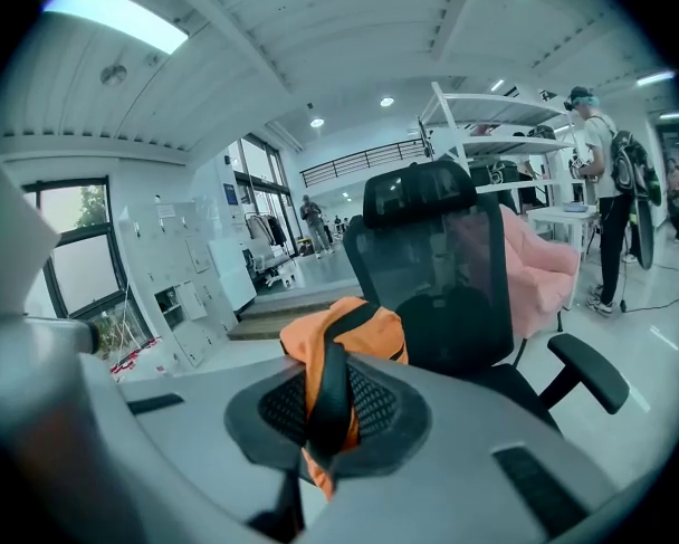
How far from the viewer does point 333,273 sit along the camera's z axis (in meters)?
2.653

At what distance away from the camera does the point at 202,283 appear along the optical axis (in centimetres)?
169.8

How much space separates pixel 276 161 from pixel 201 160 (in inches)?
166.07

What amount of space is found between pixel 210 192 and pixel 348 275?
2789 millimetres

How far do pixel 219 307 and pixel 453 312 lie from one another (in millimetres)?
2381

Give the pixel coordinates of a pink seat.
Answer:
[541,264]

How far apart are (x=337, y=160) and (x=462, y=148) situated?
19.239 feet

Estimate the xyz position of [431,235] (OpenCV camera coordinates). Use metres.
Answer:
(0.278, -0.110, 0.465)

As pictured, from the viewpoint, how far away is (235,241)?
227.1 centimetres

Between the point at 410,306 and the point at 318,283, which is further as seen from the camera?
the point at 318,283

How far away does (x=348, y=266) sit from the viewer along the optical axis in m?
2.774

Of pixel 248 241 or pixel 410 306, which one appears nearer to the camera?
pixel 410 306

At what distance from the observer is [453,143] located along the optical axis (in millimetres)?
1047

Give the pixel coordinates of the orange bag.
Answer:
(355, 333)

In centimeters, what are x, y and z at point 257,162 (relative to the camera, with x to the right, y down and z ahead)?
(-246.5, -328.7, 422.5)

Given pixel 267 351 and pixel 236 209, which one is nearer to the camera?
pixel 267 351

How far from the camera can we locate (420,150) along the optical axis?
17.124 feet

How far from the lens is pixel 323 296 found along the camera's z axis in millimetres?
2056

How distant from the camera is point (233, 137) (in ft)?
5.625
